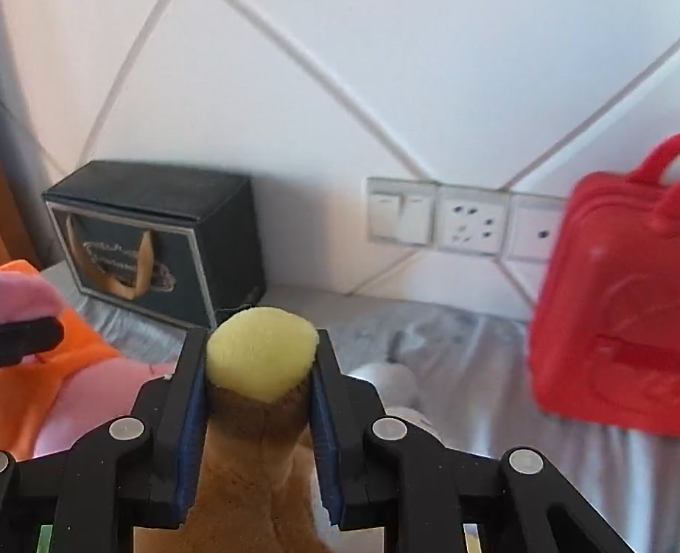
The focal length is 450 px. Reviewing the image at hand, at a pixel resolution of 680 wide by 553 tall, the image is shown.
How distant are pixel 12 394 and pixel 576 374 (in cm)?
43.7

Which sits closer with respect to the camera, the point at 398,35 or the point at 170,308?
the point at 398,35

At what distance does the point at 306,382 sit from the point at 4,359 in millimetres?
140

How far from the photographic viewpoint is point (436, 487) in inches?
2.72

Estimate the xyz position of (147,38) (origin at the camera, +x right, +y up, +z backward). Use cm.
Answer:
(-22.2, 28.2, -45.2)

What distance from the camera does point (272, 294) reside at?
2.027 feet

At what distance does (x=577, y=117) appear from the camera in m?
0.395

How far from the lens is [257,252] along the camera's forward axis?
57.5 cm

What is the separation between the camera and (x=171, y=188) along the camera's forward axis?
1.631ft

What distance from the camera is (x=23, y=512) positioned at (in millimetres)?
59

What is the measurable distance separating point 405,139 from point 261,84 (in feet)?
0.552

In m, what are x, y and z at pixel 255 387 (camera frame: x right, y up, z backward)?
(-0.019, -0.026, -0.101)

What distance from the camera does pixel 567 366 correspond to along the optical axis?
0.384m

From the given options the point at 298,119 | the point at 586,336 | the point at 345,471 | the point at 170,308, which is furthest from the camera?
the point at 170,308

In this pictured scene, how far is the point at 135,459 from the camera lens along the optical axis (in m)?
0.072

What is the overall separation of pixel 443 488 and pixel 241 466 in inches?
2.66

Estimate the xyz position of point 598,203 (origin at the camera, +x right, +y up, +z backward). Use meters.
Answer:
(0.224, 0.053, -0.340)

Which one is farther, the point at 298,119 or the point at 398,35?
the point at 298,119

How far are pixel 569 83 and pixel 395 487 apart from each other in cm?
43.2

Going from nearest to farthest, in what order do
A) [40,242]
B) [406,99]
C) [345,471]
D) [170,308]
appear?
[345,471], [406,99], [170,308], [40,242]

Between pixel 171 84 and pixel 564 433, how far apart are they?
1.966 feet

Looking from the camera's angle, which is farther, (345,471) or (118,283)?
(118,283)

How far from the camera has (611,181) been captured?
14.12 inches
